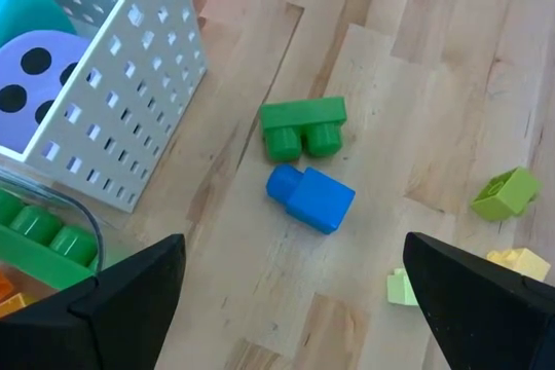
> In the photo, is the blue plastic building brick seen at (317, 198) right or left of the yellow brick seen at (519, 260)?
left
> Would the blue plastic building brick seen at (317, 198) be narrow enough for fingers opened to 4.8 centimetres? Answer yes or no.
yes
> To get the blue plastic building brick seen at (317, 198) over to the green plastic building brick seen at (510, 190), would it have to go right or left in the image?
right
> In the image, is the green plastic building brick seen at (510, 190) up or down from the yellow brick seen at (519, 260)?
up
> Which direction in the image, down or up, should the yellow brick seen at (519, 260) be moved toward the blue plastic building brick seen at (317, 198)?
up
